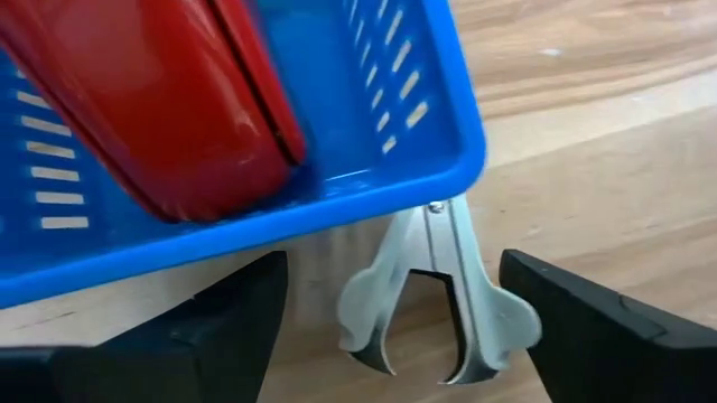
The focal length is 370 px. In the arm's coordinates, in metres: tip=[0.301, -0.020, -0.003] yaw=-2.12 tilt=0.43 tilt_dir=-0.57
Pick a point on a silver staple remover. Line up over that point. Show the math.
Silver staple remover: at (478, 300)
Spot straight below the gripper: (401, 262)
Error right in the picture ≈ 0.020 m
Error up in the picture ≈ -0.010 m
Picture right, in the arm's axes = (cos(yaw), sin(yaw)) = (cos(-2.12), sin(-2.12)) = (-0.522, -0.853)
Picture up, in the arm's axes = (-sin(yaw), cos(yaw)) = (0.853, -0.522)
Move = error right × picture right + error up × picture up = 0.020 × (-0.522, -0.853) + (-0.010) × (0.853, -0.522) = (-0.019, -0.012) m
Target = tip + move = (0.301, -0.020) + (-0.019, -0.012) = (0.282, -0.032) m
Length of the move = √((-0.019)² + (-0.012)²) = 0.022 m
Already lined up (within 0.02 m)? 0.022 ≥ 0.02, so no
